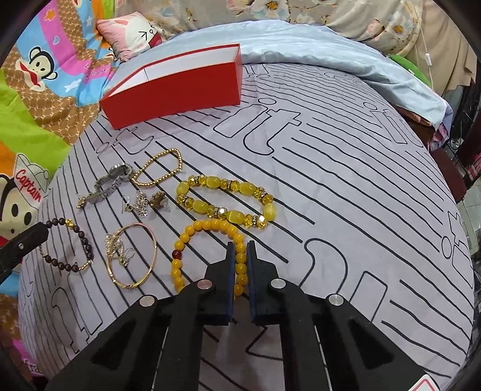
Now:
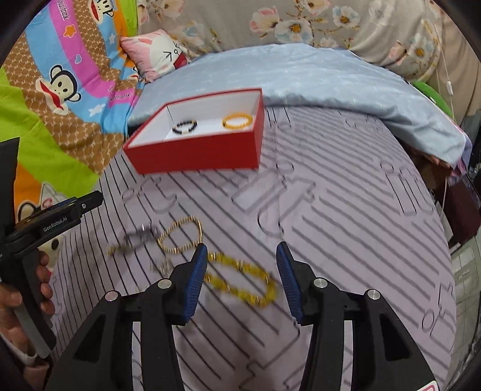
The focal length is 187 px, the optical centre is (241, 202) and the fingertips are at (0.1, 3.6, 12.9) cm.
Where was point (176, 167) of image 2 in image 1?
[153, 114]
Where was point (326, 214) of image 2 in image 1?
[317, 136]
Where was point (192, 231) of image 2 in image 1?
[170, 161]
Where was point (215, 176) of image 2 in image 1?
[194, 114]
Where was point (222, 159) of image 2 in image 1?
[202, 97]
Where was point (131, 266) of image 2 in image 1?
[102, 212]
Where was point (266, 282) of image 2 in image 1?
[261, 200]
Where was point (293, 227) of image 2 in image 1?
[284, 147]
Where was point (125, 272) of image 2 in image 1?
[94, 221]
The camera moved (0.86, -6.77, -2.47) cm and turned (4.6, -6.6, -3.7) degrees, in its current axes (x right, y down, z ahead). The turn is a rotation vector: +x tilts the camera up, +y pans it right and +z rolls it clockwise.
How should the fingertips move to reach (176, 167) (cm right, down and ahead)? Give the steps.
In image 1: (153, 114)
Lens distortion: too large to triangulate
Depth ≈ 28.6 cm
Right of the camera ≈ -10.6 cm
Down from the camera ≈ -5.7 cm
Offset = (right, down, depth) - fingertips = (-10.6, -5.7, 28.6) - (0.1, 3.6, 12.9) = (-10.7, -9.3, 15.7) cm
If I closed now, would that point be between the fingertips? no
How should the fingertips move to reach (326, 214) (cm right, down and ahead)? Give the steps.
In image 1: (317, 136)
Lens distortion: too large to triangulate
Depth ≈ 20.6 cm
Right of the camera ≈ 10.1 cm
Down from the camera ≈ 1.4 cm
Offset = (right, down, depth) - fingertips = (10.1, 1.4, 20.6) - (0.1, 3.6, 12.9) = (10.0, -2.2, 7.7) cm
If I closed now, would that point be between the fingertips? no
